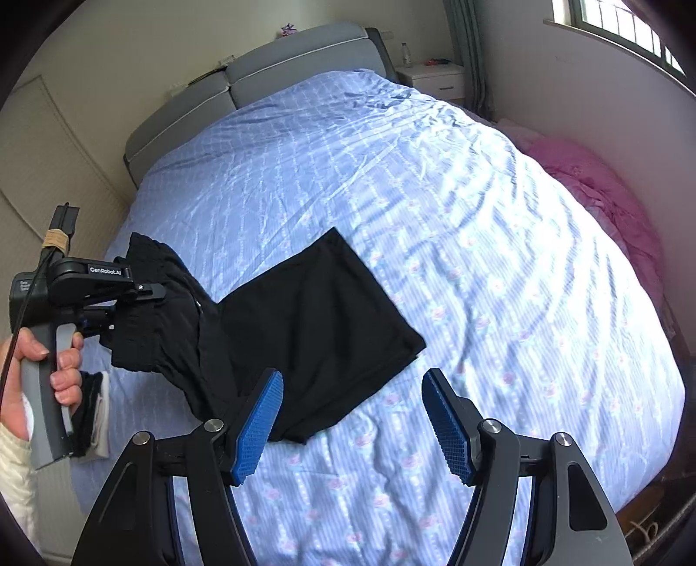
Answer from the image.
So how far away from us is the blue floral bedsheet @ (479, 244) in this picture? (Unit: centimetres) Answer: 39.5 cm.
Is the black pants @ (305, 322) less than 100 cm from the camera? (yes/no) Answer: Yes.
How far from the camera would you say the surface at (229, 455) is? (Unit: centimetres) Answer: 6.7 cm.
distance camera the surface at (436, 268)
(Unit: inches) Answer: 15.6 in.
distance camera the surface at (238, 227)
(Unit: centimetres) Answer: 58.4 cm.
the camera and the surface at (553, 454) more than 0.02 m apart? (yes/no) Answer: Yes.
